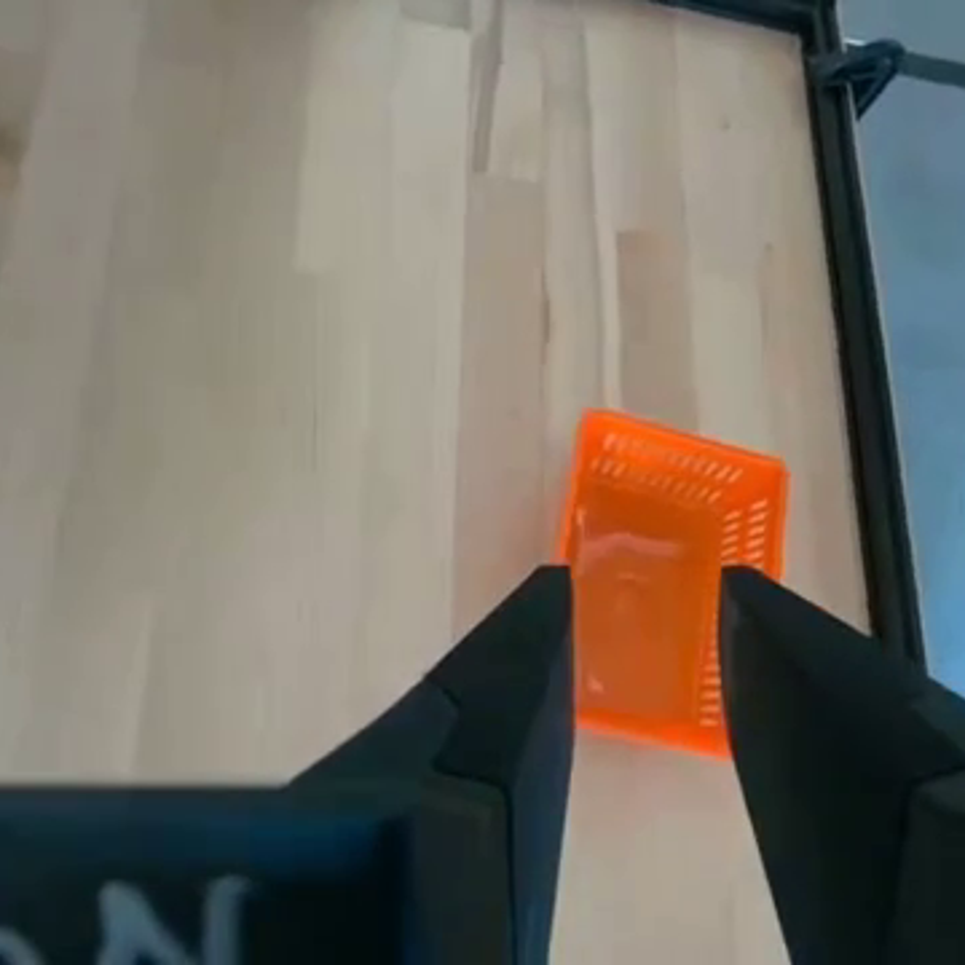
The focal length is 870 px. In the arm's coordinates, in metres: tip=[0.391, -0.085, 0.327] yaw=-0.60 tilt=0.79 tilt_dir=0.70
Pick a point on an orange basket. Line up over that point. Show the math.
Orange basket: at (676, 497)
Where the gripper would land: (387, 779)
Offset right in the picture: about 0.147 m
Offset up in the picture: about 0.152 m
Picture right, in the arm's axes = (cos(yaw), sin(yaw)) = (cos(-0.60), sin(-0.60)) = (0.825, -0.565)
Picture up, in the arm's axes = (-sin(yaw), cos(yaw)) = (0.565, 0.825)
Move = offset right * picture right + offset up * picture up = 0.147 * (0.825, -0.565) + 0.152 * (0.565, 0.825) = (0.207, 0.042) m
New position = tip + move = (0.391, -0.085) + (0.207, 0.042) = (0.598, -0.043) m
Distance to move = sqrt(0.207^2 + 0.042^2) = 0.211 m
Already lined up (within 0.02 m)? 0.211 >= 0.02, so no
